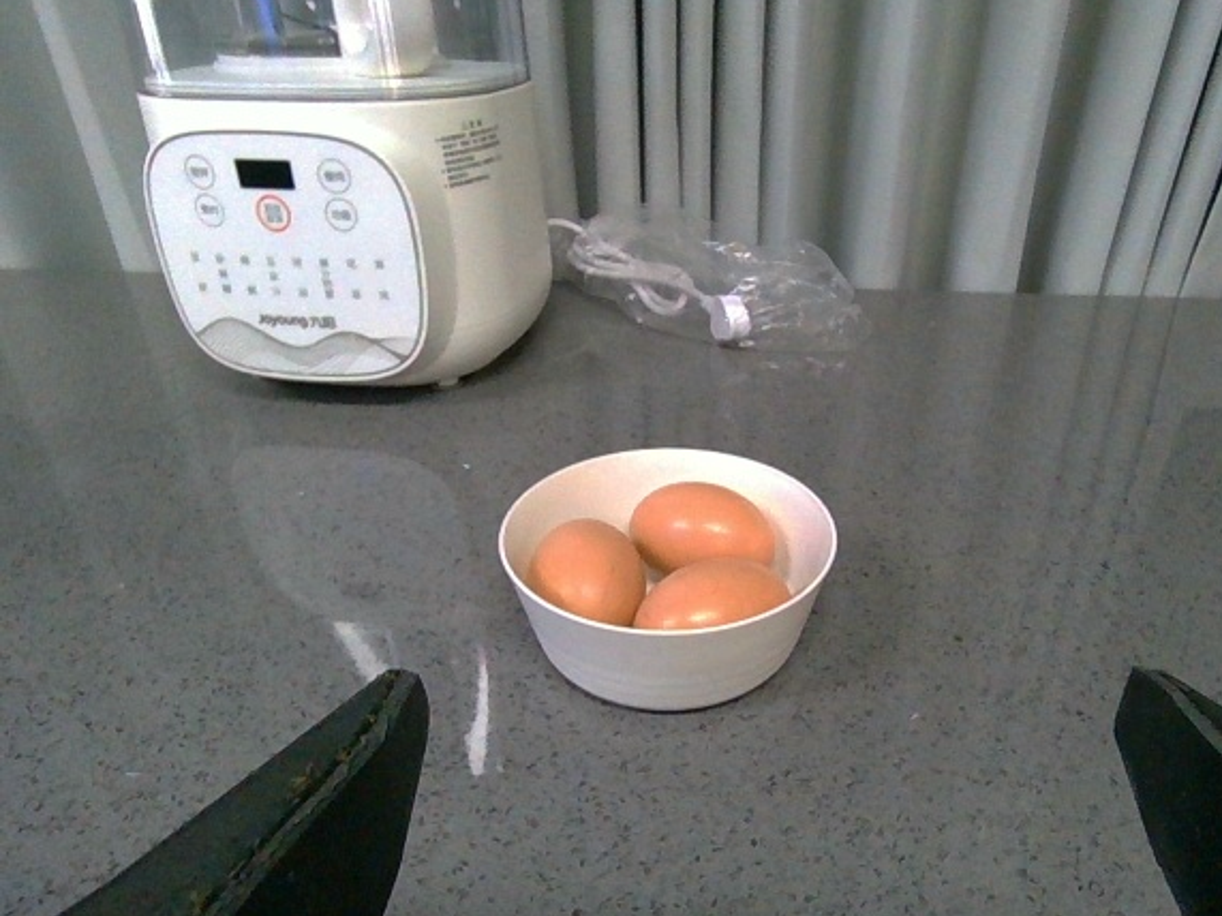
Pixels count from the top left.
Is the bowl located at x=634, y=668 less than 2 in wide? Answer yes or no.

no

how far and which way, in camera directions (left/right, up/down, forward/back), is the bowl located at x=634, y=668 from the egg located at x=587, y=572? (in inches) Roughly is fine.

right 1 in, down 1 in, back 1 in

